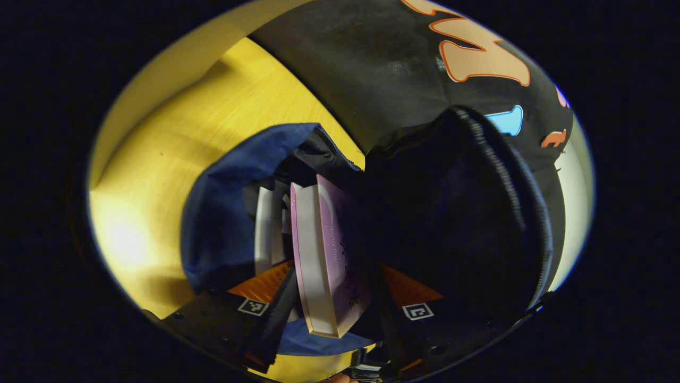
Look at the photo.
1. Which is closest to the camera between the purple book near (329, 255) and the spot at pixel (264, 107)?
Should be the purple book near (329, 255).
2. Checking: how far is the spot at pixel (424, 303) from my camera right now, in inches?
2.5 in or so.
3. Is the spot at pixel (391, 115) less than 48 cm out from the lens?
Yep.
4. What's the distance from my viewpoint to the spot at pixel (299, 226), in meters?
It's roughly 0.112 m from the lens.
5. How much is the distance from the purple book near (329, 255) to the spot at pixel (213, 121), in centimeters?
Straight line: 20.0 cm.
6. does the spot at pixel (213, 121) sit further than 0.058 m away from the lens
Yep.
